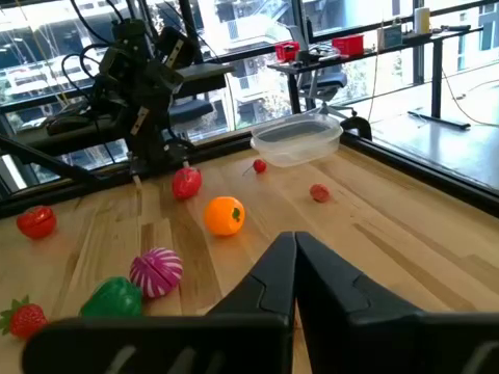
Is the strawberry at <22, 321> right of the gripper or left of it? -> left
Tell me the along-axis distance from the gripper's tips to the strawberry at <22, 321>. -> 17.5 centimeters
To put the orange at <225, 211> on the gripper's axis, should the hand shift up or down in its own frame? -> down
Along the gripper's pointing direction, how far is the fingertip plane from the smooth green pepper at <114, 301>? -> 16.8 centimeters
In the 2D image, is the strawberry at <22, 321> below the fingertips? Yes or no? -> yes
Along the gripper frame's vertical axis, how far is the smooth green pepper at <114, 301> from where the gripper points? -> down 15.8 centimeters
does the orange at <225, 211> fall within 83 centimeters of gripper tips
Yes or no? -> yes
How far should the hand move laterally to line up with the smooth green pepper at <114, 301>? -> left 15.7 centimeters
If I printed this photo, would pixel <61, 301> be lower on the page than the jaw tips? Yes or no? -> yes
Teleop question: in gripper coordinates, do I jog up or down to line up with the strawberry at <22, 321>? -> down
